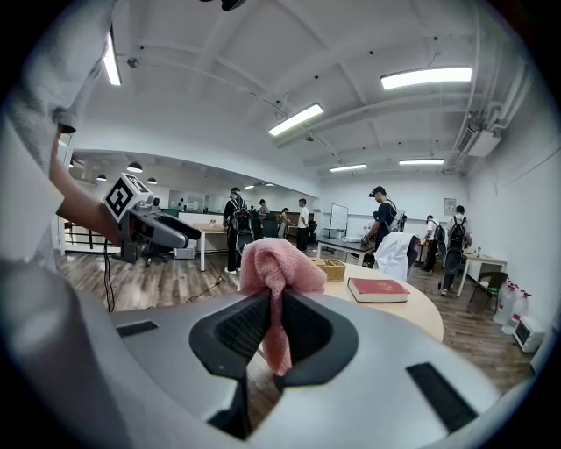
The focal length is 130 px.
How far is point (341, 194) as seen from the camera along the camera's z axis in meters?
5.319

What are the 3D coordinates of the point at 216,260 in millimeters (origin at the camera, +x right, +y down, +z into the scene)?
(-1403, 829, 2695)

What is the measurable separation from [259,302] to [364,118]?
11.817 feet

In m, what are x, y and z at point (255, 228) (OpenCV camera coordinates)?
(-0.599, 0.149, 3.222)

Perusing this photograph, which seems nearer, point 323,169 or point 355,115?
point 355,115

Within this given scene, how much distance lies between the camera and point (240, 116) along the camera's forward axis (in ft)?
9.497

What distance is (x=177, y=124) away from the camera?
7.127 ft

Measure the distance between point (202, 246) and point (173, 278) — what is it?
2.261 ft

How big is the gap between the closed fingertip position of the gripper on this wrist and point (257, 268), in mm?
18

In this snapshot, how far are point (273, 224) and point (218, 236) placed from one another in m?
1.396

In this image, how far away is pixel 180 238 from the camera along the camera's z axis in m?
0.190

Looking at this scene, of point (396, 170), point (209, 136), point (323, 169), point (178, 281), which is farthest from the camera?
point (323, 169)

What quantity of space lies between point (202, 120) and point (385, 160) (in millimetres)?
5514

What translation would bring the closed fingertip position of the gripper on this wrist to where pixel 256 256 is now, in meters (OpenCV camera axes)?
(-0.013, -0.024, 0.004)

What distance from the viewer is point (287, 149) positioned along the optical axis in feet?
14.347

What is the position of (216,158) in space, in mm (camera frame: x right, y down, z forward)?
(-1584, -1618, 2968)

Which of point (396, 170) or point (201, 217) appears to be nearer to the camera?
point (201, 217)

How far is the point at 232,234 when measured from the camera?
80.72 inches

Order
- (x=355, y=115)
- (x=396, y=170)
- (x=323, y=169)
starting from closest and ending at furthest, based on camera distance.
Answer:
(x=355, y=115) → (x=396, y=170) → (x=323, y=169)

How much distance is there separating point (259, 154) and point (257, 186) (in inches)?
79.46

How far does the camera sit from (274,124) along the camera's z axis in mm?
3158

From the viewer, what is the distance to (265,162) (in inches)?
154.12

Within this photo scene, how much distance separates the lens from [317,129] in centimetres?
300.3

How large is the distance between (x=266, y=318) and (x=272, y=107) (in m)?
2.896

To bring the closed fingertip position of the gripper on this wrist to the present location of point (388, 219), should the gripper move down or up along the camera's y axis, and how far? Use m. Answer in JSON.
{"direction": "up", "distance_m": 0.093}

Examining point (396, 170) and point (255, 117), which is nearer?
point (255, 117)

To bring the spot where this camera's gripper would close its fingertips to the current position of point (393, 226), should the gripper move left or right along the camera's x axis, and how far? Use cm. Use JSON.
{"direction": "right", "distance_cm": 166.4}
